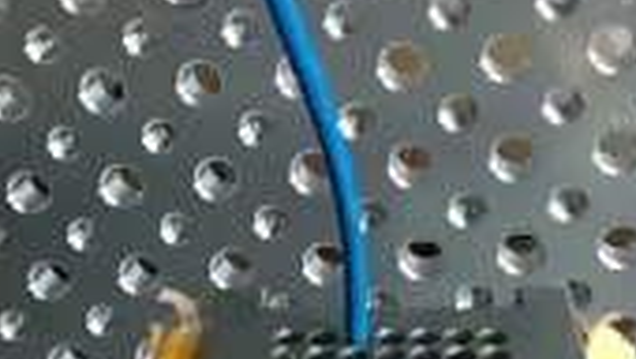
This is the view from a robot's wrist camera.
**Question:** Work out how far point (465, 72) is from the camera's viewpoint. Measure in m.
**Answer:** 0.215

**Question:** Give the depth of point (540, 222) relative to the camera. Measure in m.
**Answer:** 0.222

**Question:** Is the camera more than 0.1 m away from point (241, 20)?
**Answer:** yes

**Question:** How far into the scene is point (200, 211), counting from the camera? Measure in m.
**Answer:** 0.233

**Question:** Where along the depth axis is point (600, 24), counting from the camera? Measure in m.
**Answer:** 0.208

